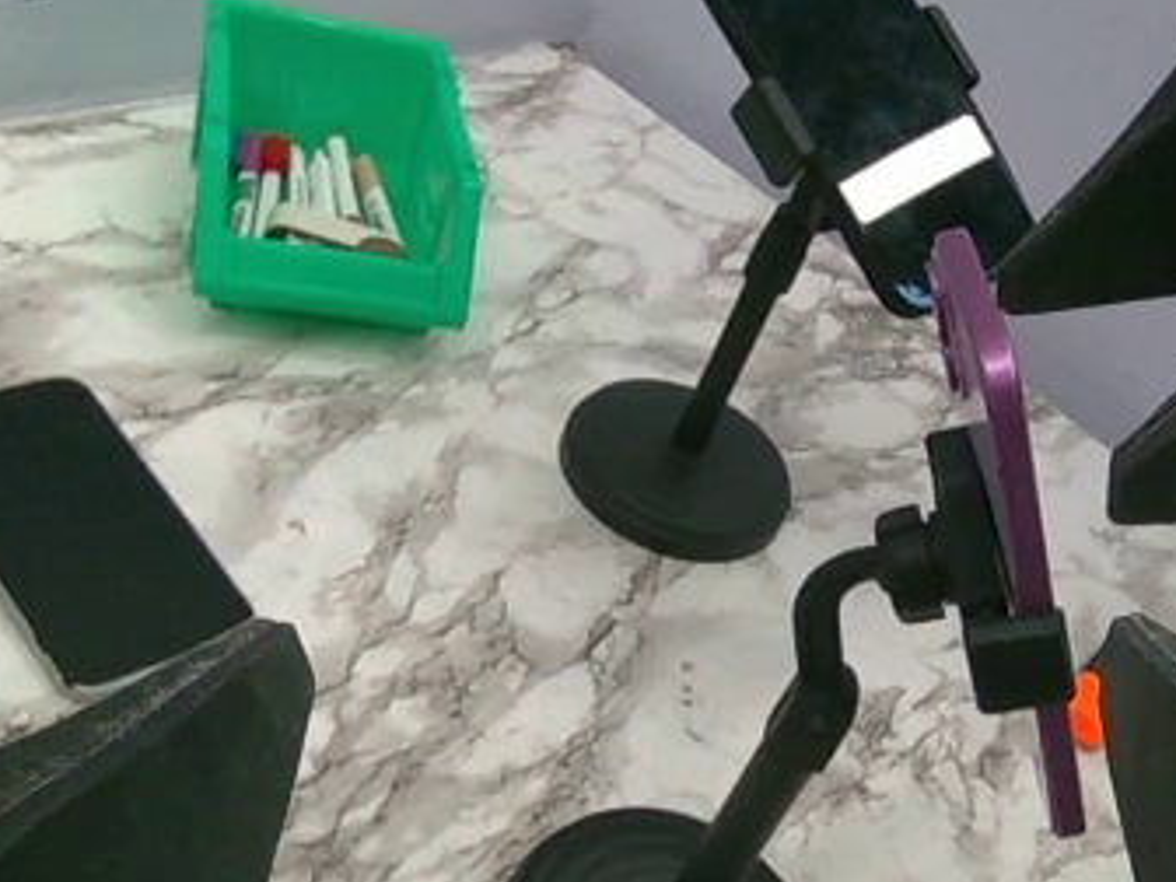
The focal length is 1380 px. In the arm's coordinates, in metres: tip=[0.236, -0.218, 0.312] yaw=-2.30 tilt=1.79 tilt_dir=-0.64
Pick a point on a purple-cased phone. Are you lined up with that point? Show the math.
Purple-cased phone: pixel (974, 330)
Going straight down, the gripper lands: below the image
Error right in the image ≈ 0.060 m
Error up in the image ≈ 0.135 m
Image right, in the arm's axes = (cos(yaw), sin(yaw)) = (cos(-2.30), sin(-2.30)) = (-0.666, -0.746)
Image up, in the arm's axes = (-sin(yaw), cos(yaw)) = (0.746, -0.666)
Move = error right · image right + error up · image up = 0.060 · (-0.666, -0.746) + 0.135 · (0.746, -0.666) = (0.061, -0.135) m
Target = tip + move = (0.236, -0.218) + (0.061, -0.135) = (0.297, -0.353) m
Distance to move = √(0.061² + (-0.135)²) = 0.148 m
Lined up (within 0.02 m)? 0.148 ≥ 0.02, so no
